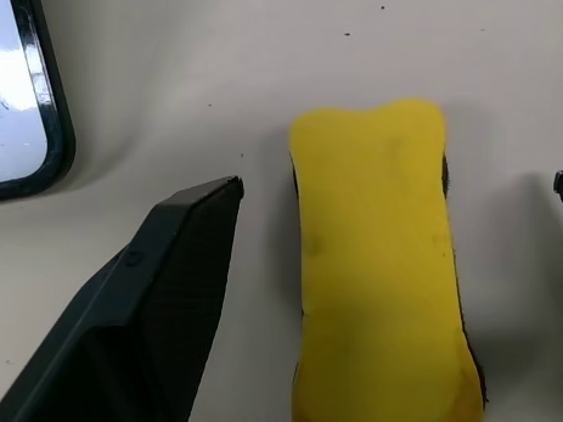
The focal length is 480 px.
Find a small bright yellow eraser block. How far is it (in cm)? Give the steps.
Location: (384, 366)
Opposite edges: (302, 271), (454, 269)
Apparent size = √((454 − 302)² + (271 − 269)²) = 152 px
Physical size ≈ 2.8 cm
Depth = focal length × physical size ÷ apparent size = 480 × 2.8 ÷ 152 = 8.8 cm
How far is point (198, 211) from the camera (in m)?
0.078
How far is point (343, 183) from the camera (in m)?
0.096
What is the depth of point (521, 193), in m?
0.109
